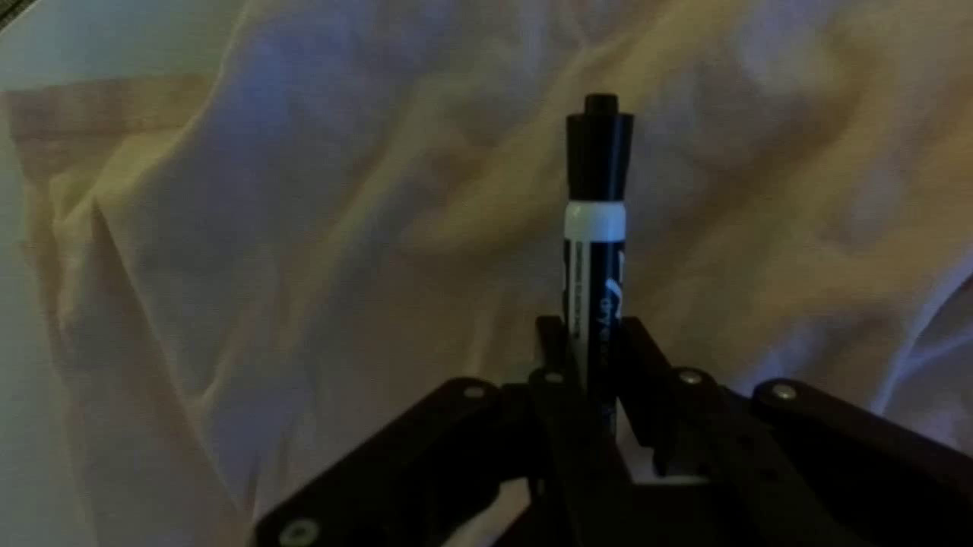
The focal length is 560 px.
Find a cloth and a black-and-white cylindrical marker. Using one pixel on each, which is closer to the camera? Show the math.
Cloth: pixel (295, 210), depth ≈ 20.8 cm
Black-and-white cylindrical marker: pixel (599, 128), depth ≈ 14.1 cm
Compare the depths: 14.1 < 20.8
Closer: black-and-white cylindrical marker
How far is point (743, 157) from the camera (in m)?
0.159
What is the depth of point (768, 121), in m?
0.156
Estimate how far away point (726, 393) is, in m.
0.124
